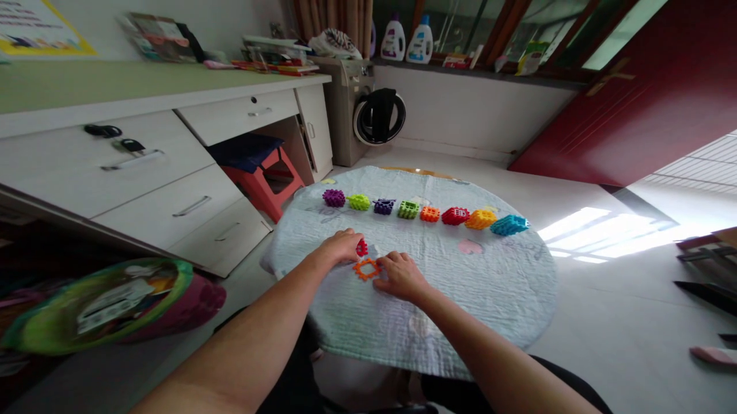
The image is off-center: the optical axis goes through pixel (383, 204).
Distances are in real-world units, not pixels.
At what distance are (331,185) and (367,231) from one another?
0.279 meters

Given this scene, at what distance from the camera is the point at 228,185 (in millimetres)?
616

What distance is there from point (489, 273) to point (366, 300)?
1.028 feet

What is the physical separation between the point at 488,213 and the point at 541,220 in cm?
184.2

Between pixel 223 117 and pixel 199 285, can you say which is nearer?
pixel 223 117

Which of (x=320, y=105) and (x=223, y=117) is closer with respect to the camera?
(x=223, y=117)

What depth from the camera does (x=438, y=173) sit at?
1.864m

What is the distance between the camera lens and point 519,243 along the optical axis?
540 mm

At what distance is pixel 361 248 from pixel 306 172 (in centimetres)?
91.8

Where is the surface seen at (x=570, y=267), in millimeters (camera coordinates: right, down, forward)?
(1056, 475, 1009)

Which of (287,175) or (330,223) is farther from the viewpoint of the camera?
(287,175)

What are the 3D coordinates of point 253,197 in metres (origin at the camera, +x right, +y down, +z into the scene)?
(-0.595, -0.040, 0.814)

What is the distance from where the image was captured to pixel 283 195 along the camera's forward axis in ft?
3.114

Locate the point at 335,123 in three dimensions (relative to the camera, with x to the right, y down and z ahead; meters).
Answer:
(-0.320, -0.714, 1.189)

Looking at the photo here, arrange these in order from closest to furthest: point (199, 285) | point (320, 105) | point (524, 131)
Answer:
1. point (199, 285)
2. point (320, 105)
3. point (524, 131)

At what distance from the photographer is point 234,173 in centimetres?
72.2

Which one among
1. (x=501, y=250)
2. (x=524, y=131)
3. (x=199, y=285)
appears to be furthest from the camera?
(x=524, y=131)

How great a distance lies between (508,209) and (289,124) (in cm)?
109.0

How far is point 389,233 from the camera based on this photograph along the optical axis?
1.669 ft

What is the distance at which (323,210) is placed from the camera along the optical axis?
21.53 inches

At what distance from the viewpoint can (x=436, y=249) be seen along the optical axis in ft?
1.589

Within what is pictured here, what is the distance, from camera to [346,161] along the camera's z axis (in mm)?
1432

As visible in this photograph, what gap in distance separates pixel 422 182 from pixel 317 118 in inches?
30.06
